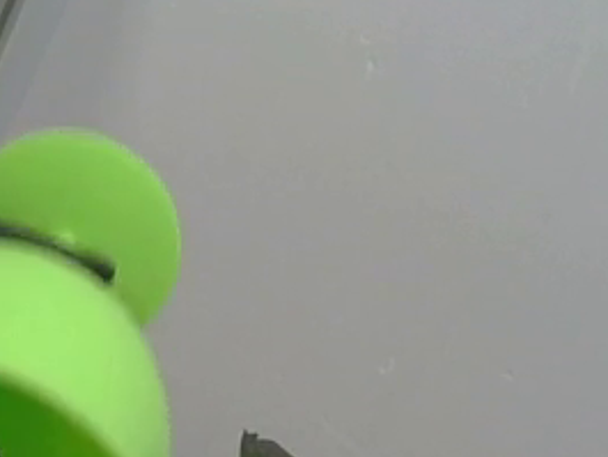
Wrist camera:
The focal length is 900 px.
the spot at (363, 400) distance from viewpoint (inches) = 23
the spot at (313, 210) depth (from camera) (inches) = 24
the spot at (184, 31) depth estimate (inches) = 26
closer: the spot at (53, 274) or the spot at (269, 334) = spot at (53, 274)
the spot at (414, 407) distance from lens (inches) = 22
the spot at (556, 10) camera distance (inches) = 21
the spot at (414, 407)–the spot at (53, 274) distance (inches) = 17
